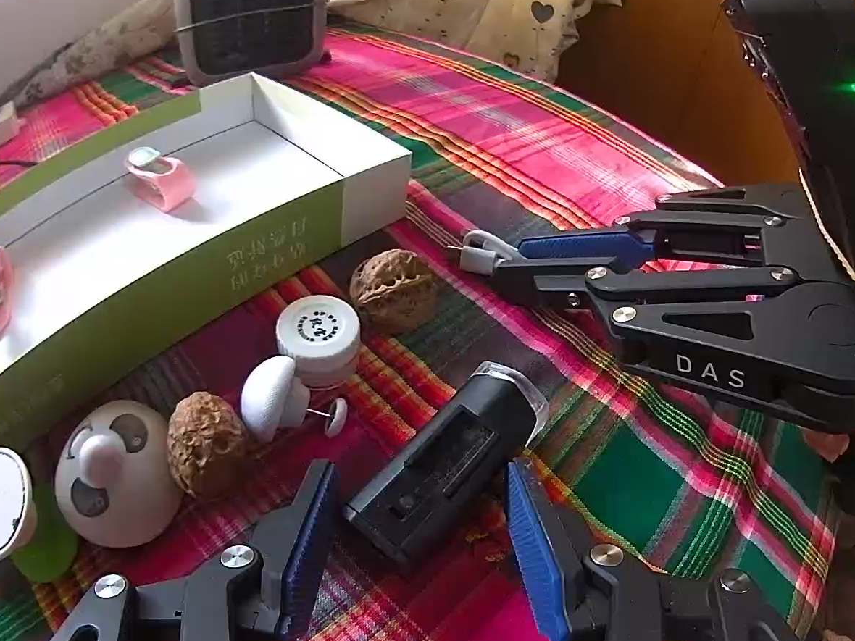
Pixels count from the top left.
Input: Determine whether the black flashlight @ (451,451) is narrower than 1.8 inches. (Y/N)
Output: Y.
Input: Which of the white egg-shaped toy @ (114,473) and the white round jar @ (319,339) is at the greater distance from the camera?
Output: The white round jar.
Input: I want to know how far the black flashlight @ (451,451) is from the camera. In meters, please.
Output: 0.116 meters.
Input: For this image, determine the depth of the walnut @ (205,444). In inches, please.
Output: 4.0 inches.
